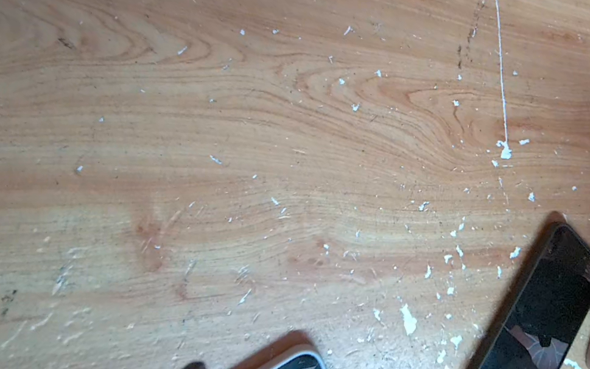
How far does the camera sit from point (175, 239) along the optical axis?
251 millimetres

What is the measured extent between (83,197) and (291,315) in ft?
0.41

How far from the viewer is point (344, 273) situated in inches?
10.68

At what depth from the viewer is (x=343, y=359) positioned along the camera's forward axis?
0.27 metres

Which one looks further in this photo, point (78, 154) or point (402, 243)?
point (402, 243)

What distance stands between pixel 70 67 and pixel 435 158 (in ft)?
0.70

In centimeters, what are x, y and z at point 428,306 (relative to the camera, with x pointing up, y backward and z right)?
(-8.2, -28.6, 9.7)

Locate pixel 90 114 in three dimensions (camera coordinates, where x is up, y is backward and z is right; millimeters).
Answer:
(34, -240, -97)

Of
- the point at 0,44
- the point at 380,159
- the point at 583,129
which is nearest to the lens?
the point at 0,44

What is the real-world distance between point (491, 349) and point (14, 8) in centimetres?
33.8

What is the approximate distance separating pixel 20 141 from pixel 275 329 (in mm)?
156

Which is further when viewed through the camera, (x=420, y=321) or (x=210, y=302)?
(x=420, y=321)

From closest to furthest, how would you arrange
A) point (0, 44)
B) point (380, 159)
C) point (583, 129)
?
point (0, 44) < point (380, 159) < point (583, 129)

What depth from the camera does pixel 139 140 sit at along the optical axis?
0.24 metres

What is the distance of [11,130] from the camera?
0.23 m

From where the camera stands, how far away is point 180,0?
0.24 m

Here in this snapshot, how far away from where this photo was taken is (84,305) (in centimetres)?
24.6

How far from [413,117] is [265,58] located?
10.4cm

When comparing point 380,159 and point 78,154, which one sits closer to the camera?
point 78,154

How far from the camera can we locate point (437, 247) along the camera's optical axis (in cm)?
28.5

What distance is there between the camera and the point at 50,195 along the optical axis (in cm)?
24.0

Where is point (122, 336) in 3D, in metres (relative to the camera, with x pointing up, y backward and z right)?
(-0.071, -0.250, -0.082)

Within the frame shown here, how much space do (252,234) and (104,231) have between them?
71mm
